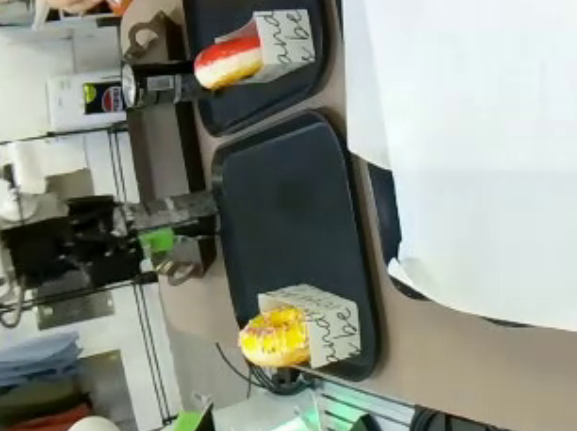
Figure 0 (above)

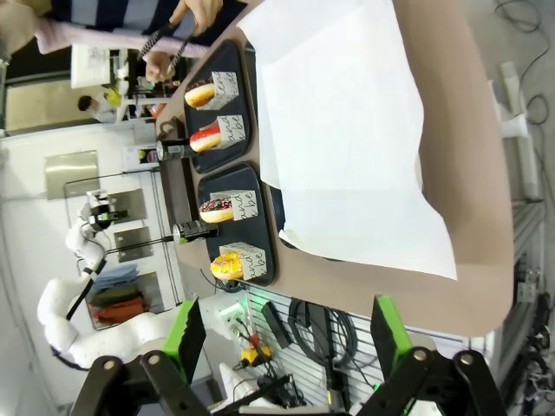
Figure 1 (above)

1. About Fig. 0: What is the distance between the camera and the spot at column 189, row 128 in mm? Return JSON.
{"estimate_mm": 937}
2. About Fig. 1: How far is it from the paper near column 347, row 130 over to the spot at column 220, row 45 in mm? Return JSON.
{"estimate_mm": 434}
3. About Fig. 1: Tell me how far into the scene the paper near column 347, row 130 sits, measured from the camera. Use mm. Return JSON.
{"estimate_mm": 374}
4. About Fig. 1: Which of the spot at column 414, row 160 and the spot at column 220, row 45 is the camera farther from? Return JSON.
{"estimate": "spot at column 220, row 45"}
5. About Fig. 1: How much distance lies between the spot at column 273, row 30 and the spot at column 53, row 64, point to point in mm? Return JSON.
{"estimate_mm": 3746}
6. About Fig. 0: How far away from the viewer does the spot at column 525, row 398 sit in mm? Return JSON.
{"estimate_mm": 450}
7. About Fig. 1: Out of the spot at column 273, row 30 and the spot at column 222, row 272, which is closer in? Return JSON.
{"estimate": "spot at column 273, row 30"}
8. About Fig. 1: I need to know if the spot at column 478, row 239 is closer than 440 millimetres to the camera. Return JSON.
{"estimate": true}
